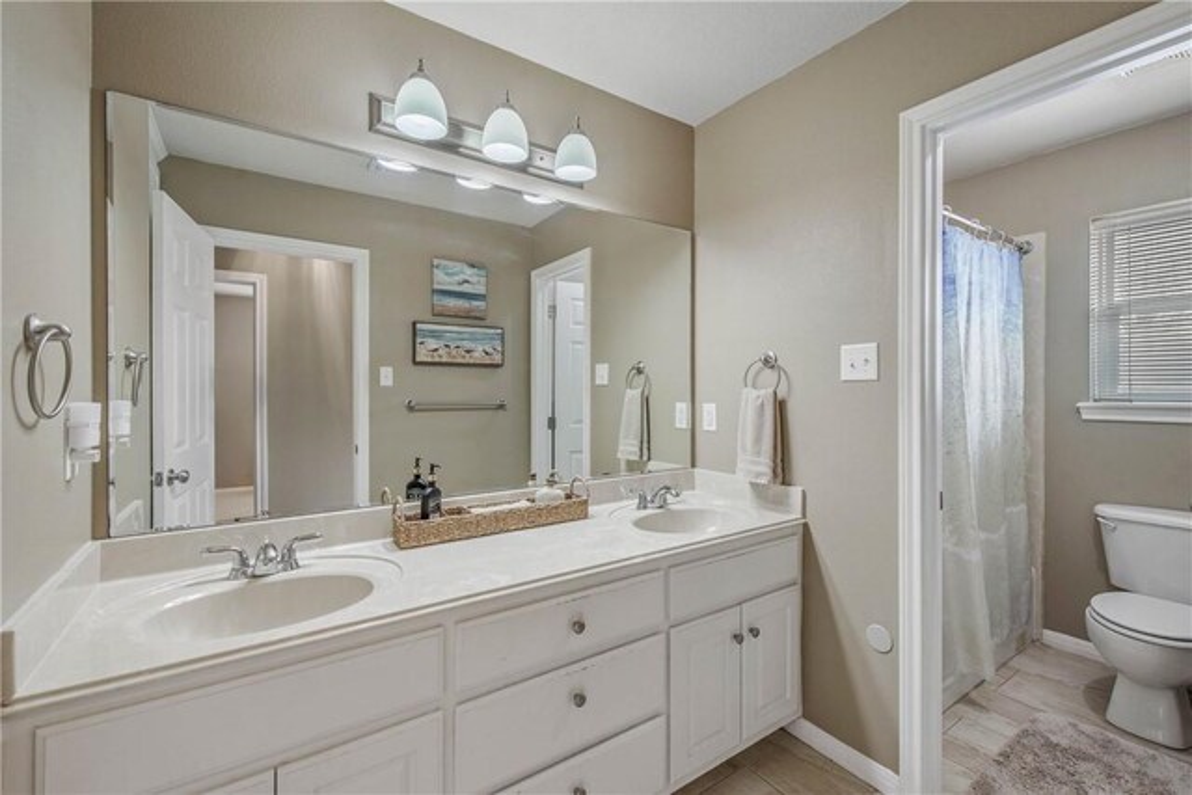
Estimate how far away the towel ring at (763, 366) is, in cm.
196.0
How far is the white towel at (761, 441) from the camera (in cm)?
190.1
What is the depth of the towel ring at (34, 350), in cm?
87.4
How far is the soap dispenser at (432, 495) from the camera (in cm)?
158.1
